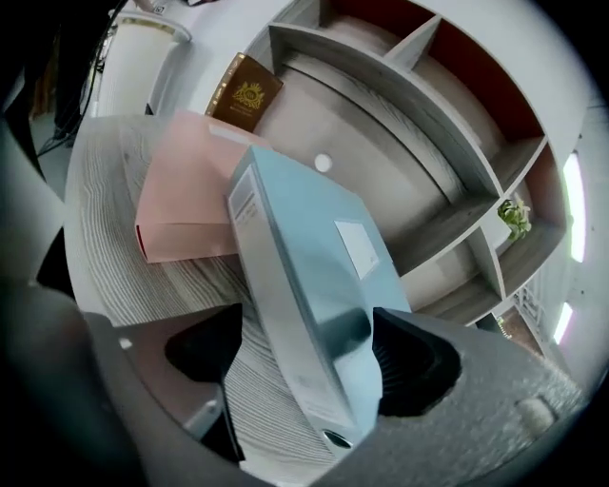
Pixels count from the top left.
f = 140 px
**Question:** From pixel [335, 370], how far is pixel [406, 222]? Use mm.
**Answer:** ~380 millimetres.

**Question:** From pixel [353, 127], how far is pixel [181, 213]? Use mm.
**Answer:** ~388 millimetres.

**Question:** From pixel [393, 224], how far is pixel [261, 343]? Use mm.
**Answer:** ~382 millimetres.

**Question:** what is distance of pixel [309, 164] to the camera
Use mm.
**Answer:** ~373 millimetres.

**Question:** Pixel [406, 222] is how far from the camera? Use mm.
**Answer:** ~325 millimetres.

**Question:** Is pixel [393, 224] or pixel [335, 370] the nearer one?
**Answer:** Pixel [335, 370].

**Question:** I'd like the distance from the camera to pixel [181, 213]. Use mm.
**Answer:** ~93 millimetres.

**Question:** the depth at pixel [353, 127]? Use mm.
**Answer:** ~292 millimetres.

